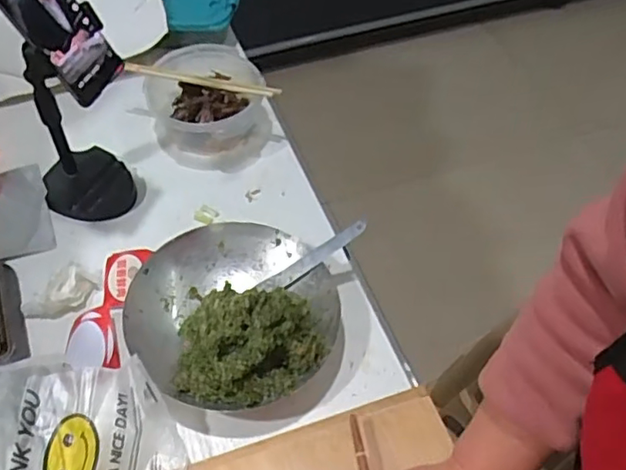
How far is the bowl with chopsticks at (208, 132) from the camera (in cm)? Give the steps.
Opposite edges: (146, 107), (267, 107)
Physical size: about 16.2 cm
Apparent size = 267 - 146 = 121 px
Focal length: about 590 px
Depth = focal length * physical size / apparent size = 590 * 16.2 / 121 = 79.0 cm
